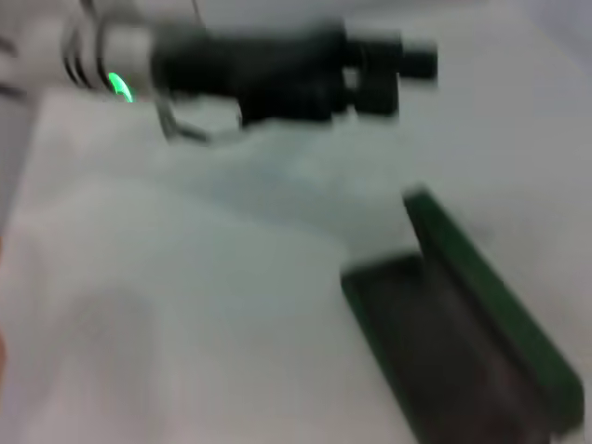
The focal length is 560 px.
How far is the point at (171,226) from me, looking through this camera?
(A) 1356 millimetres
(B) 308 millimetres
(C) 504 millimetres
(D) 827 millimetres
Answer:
C
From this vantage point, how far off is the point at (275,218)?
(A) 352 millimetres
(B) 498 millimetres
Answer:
B
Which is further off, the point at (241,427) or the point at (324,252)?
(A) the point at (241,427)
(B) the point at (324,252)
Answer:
B
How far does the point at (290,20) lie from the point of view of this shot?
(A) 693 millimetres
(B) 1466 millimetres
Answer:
A
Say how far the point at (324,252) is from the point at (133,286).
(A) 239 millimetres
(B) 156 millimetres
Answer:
B
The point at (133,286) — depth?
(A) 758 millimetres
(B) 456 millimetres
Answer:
B
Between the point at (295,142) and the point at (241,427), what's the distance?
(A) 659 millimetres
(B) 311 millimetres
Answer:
B
